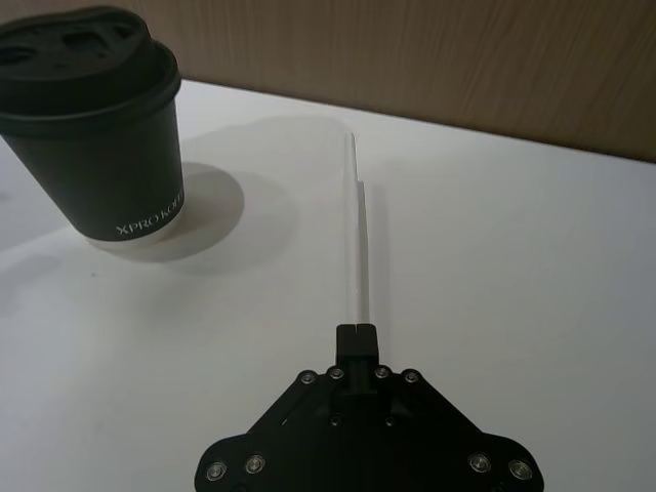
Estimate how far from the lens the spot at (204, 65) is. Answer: 0.367 metres.
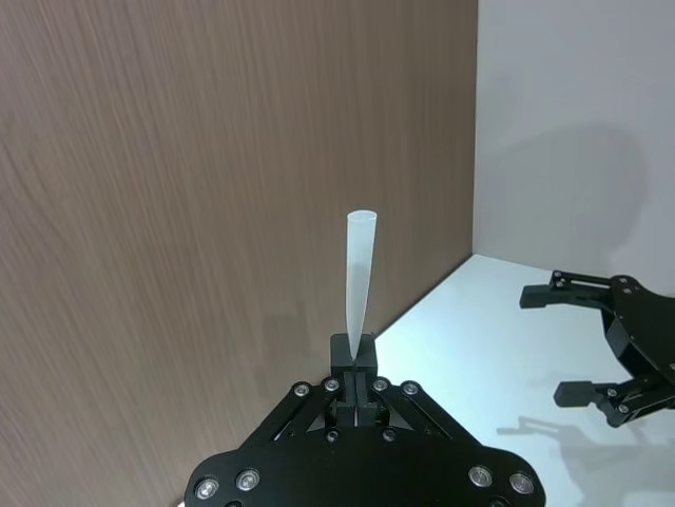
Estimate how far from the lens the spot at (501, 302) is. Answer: 0.704 metres.
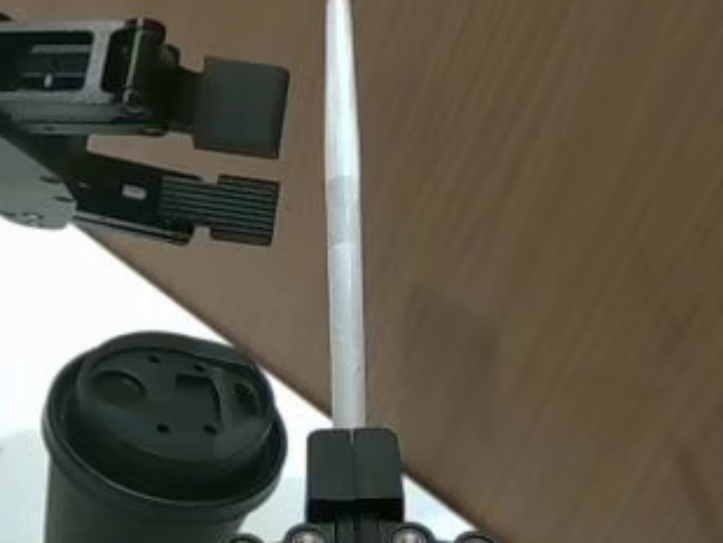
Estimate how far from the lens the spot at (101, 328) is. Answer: 0.518 metres.
